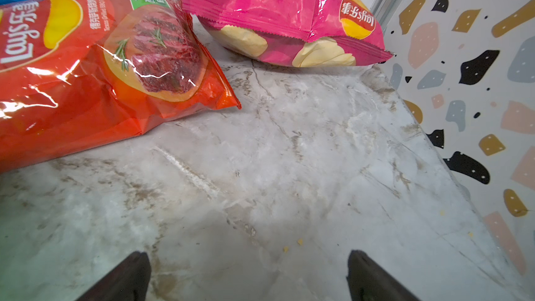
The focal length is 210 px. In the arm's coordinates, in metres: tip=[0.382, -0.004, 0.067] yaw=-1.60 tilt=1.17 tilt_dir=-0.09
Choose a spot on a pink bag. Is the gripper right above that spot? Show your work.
Pink bag: at (280, 13)
Where the gripper would land: (237, 281)
Gap right in the image: about 0.021 m
Gap up in the image: about 0.172 m
Image right, in the arm's axes = (cos(yaw), sin(yaw)) = (cos(-1.60), sin(-1.60)) = (-0.029, -1.000)
Image up, in the arm's axes = (-sin(yaw), cos(yaw)) = (1.000, -0.029)
Move = gap right * image right + gap up * image up = 0.021 * (-0.029, -1.000) + 0.172 * (1.000, -0.029) = (0.171, -0.026) m
Goal = tip + move = (0.382, -0.004) + (0.171, -0.026) = (0.553, -0.030) m
Distance to move = sqrt(0.171^2 + (-0.026)^2) = 0.173 m
Lined up (within 0.02 m)? 0.173 >= 0.02, so no
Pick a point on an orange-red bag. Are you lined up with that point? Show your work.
Orange-red bag: at (83, 65)
Where the gripper would land: (237, 281)
Gap right in the image: about -0.114 m
Gap up in the image: about 0.101 m
Image right, in the arm's axes = (cos(yaw), sin(yaw)) = (cos(-1.60), sin(-1.60)) = (-0.029, -1.000)
Image up, in the arm's axes = (-sin(yaw), cos(yaw)) = (1.000, -0.029)
Move = gap right * image right + gap up * image up = -0.114 * (-0.029, -1.000) + 0.101 * (1.000, -0.029) = (0.104, 0.111) m
Goal = tip + move = (0.382, -0.004) + (0.104, 0.111) = (0.486, 0.107) m
Distance to move = sqrt(0.104^2 + 0.111^2) = 0.152 m
Lined up (within 0.02 m)? 0.152 >= 0.02, so no
